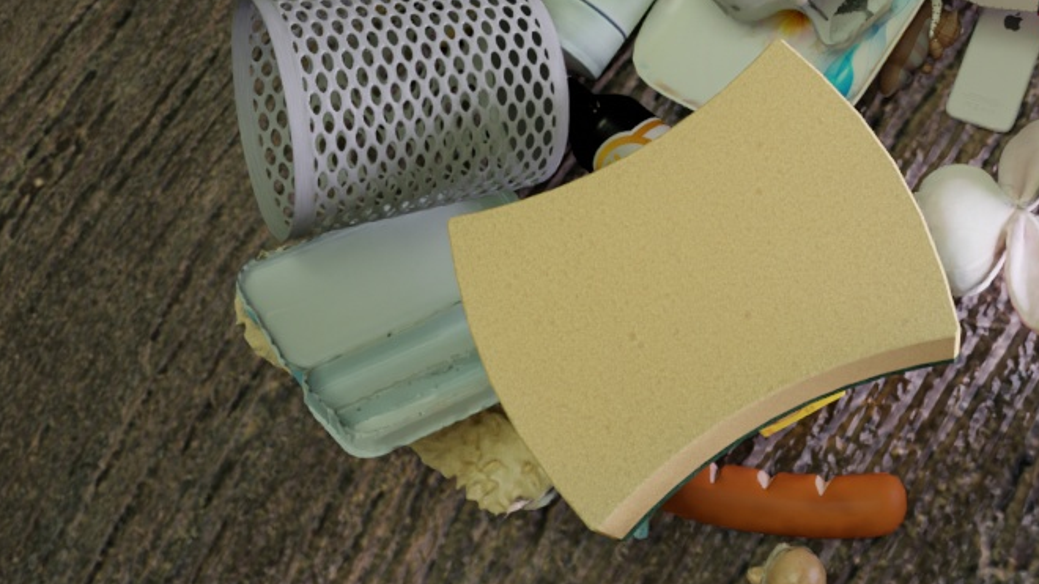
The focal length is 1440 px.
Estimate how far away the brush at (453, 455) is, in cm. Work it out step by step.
Edge pixels: (236, 287), (551, 502)
True size across the view ≈ 25.6 cm
Apparent size = √((551 - 236)² + (502 - 287)²) = 381 px
Depth = focal length × true size / apparent size = 1440 × 25.6 / 381 = 96.8 cm
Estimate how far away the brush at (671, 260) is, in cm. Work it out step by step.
Edge pixels: (499, 399), (904, 179)
True size across the view ≈ 26.0 cm
Apparent size = √((904 - 499)² + (399 - 179)²) = 461 px
Depth = focal length × true size / apparent size = 1440 × 26.0 / 461 = 81.2 cm
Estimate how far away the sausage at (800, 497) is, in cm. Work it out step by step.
Edge pixels: (671, 497), (908, 511)
True size across the view ≈ 14.7 cm
Apparent size = √((908 - 671)² + (511 - 497)²) = 237 px
Depth = focal length × true size / apparent size = 1440 × 14.7 / 237 = 89.3 cm
